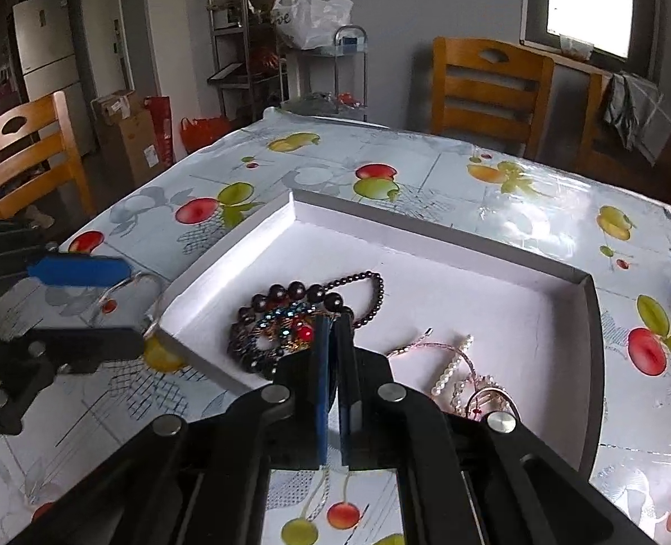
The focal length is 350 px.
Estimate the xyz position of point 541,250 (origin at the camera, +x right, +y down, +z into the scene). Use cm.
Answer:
(21.5, -1.9, 31.6)

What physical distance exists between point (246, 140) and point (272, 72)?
2183mm

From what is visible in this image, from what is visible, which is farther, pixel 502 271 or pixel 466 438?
pixel 502 271

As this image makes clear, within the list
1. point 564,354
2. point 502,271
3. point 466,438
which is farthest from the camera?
point 502,271

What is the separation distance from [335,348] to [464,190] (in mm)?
361

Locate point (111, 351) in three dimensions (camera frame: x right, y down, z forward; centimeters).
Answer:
(-9.3, 3.5, 12.1)

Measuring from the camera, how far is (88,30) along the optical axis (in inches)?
74.31

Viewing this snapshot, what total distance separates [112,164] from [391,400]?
2.386 m

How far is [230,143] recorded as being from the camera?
0.530 m

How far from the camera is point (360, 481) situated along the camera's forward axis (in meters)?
0.173

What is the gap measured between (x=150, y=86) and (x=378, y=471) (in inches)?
100.72

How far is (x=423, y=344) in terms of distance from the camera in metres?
0.239

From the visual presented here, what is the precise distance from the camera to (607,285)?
0.272m

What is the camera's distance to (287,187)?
417 mm

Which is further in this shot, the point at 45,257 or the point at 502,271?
the point at 502,271

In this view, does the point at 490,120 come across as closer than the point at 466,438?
No

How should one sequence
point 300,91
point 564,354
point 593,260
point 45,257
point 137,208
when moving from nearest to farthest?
point 45,257 → point 564,354 → point 593,260 → point 137,208 → point 300,91

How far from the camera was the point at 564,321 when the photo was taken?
0.795 feet

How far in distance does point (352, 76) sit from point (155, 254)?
45.90 inches

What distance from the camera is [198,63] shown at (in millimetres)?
2042

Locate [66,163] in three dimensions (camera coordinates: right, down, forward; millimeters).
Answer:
(-941, -358, 895)

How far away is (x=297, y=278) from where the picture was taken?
0.966 feet

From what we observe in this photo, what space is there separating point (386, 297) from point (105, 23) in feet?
11.632
